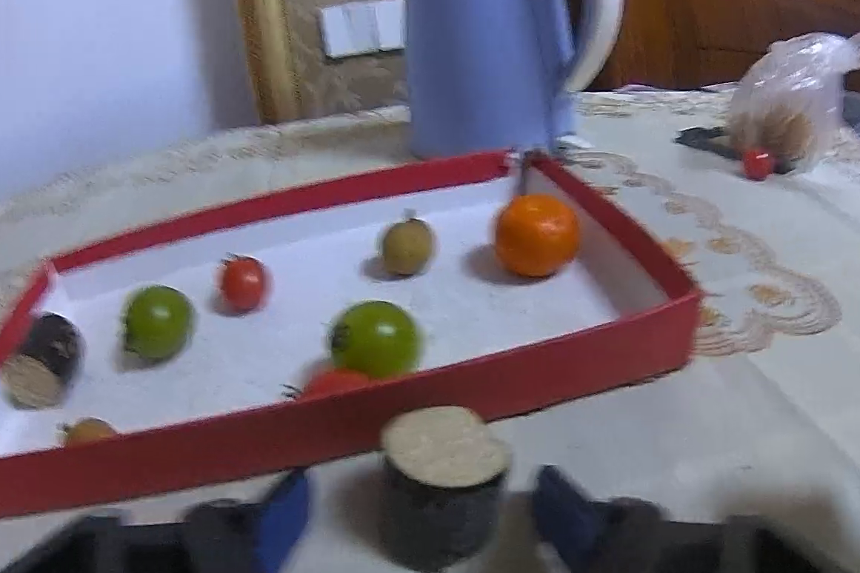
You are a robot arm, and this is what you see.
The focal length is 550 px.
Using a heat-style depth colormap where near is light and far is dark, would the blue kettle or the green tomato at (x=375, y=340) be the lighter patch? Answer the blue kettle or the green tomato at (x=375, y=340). the green tomato
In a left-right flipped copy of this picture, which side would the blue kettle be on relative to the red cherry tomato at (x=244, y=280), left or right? left
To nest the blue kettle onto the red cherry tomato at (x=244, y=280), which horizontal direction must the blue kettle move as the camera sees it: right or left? left
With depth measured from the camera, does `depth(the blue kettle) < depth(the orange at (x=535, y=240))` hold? no
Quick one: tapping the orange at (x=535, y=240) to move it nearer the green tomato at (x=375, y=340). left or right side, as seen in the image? right
